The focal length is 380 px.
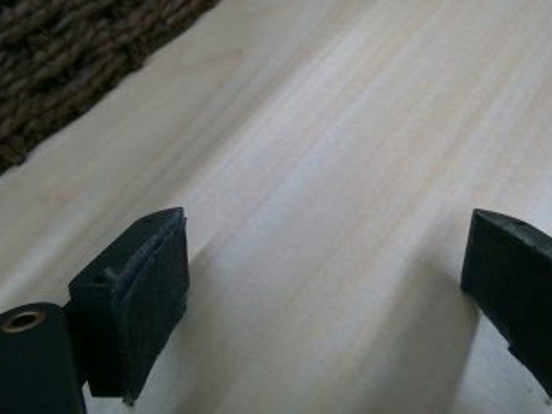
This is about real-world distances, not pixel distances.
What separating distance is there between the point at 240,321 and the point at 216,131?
63 millimetres

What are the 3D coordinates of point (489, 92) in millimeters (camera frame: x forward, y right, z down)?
(132, 78, -42)

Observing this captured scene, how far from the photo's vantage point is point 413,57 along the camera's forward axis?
0.141m

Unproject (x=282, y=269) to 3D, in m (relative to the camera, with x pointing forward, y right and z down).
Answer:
(0.107, 0.002, 0.018)

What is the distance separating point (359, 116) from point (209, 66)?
0.059 m

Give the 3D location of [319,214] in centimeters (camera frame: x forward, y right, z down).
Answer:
(11.4, 1.4, 0.2)

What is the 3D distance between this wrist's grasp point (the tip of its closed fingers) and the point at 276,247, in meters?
0.016

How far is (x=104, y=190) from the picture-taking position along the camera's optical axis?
0.119 m

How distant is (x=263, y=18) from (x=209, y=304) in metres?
0.115

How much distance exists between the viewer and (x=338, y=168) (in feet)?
0.396

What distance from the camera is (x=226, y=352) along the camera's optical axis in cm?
9.8

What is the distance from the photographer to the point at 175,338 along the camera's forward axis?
10.0 cm

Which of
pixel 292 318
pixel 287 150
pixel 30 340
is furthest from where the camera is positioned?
pixel 287 150

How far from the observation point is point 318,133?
0.415ft

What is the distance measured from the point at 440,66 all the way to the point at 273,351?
11.8cm

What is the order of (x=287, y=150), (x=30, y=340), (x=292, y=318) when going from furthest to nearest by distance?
(x=287, y=150), (x=292, y=318), (x=30, y=340)

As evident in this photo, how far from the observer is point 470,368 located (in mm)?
93

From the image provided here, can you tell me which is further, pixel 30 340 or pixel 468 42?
pixel 468 42

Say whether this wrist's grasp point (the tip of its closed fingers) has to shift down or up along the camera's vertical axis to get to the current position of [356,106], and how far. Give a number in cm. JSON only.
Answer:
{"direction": "up", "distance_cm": 4.3}

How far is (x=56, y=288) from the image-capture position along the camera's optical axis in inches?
4.16

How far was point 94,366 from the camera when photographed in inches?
2.51

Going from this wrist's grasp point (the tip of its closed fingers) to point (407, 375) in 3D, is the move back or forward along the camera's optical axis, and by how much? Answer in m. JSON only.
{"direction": "back", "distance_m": 0.020}

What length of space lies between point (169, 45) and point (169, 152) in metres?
0.049

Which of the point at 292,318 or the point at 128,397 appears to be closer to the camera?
the point at 128,397

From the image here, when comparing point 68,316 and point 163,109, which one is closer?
point 68,316

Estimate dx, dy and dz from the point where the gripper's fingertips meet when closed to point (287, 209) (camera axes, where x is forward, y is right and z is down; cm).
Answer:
(0.2, -1.1, -0.7)

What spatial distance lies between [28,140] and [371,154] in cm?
10.9
